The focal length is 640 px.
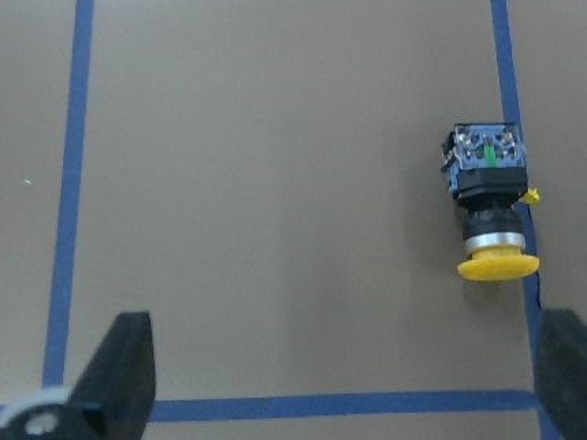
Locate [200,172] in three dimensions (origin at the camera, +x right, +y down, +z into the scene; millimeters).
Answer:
(-49, -25, 339)

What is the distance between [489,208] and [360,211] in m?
0.066

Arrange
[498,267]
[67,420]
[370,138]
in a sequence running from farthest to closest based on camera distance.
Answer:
[370,138] → [498,267] → [67,420]

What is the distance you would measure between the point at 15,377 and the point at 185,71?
17.8 centimetres

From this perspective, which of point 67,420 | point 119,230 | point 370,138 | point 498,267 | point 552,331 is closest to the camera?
point 67,420

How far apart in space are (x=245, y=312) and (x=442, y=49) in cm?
18.8

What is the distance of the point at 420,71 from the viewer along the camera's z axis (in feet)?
1.188

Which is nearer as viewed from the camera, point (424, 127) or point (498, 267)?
point (498, 267)

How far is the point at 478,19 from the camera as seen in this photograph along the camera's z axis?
373 millimetres

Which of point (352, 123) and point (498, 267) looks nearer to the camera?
point (498, 267)

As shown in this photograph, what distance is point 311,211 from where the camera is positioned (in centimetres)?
33.8

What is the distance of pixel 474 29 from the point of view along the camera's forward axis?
371 millimetres

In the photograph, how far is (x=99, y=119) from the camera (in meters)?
0.342

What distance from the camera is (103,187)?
0.334m

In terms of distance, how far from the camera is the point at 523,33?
372 mm

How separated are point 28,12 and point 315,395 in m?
0.261

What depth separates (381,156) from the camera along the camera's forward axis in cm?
34.9

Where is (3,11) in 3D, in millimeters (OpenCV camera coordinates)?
(-163, -117, 354)

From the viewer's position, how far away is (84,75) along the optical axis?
348mm

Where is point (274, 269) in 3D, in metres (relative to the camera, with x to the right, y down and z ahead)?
(-0.010, 0.025, 0.330)

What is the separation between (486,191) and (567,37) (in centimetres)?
12.9

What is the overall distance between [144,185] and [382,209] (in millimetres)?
126

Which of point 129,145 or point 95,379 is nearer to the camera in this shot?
point 95,379
